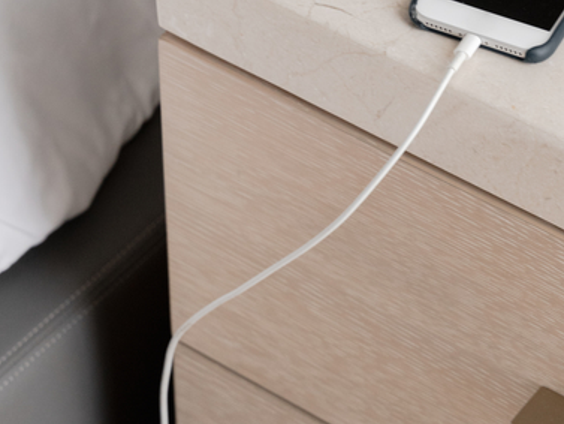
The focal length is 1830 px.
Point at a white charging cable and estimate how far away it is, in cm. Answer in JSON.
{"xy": [316, 240], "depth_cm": 96.5}
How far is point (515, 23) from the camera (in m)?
0.918
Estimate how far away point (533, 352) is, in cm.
97.7
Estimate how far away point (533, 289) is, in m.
0.950
